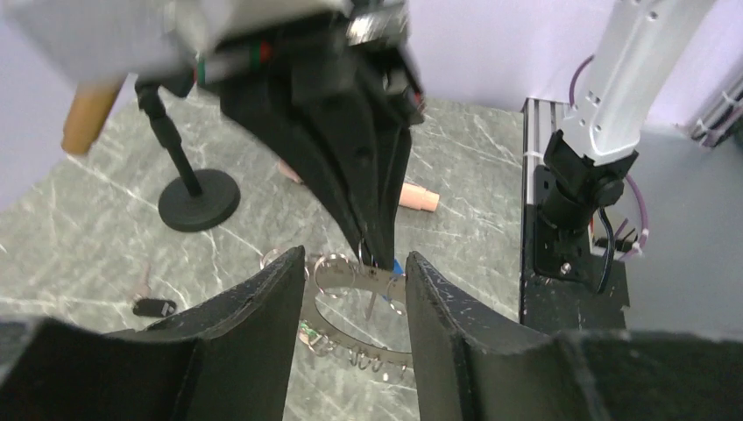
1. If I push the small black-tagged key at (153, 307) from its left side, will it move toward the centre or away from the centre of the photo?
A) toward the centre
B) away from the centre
A
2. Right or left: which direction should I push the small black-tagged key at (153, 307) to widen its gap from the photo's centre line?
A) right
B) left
B
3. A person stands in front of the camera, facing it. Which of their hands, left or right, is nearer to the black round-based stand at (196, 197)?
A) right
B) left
A
